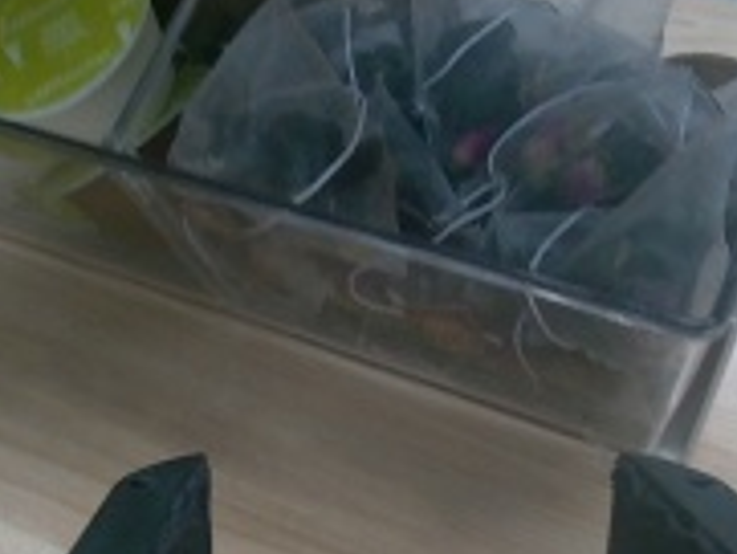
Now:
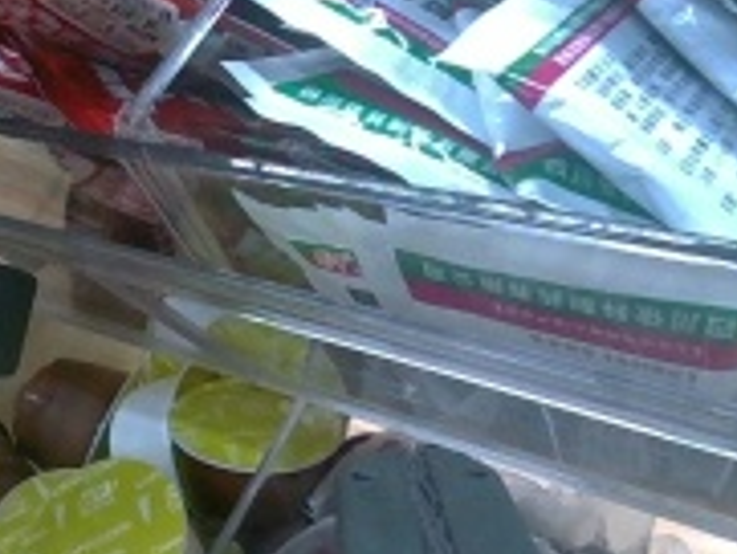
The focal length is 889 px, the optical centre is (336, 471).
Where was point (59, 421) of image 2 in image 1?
out of view
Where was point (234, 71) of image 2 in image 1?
out of view
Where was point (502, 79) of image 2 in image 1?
out of view
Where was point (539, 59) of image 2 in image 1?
out of view
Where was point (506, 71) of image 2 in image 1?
out of view
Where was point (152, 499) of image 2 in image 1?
out of view
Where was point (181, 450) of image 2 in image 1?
out of view
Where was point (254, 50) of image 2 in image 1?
out of view
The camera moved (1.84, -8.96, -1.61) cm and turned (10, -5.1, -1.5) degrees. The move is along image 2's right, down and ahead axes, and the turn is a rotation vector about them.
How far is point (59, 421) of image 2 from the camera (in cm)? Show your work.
Same point in image 1: out of view, so can't triangulate
Depth ≈ 29.6 cm
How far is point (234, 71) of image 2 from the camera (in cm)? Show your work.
Same point in image 1: out of view, so can't triangulate
Depth ≈ 17.1 cm
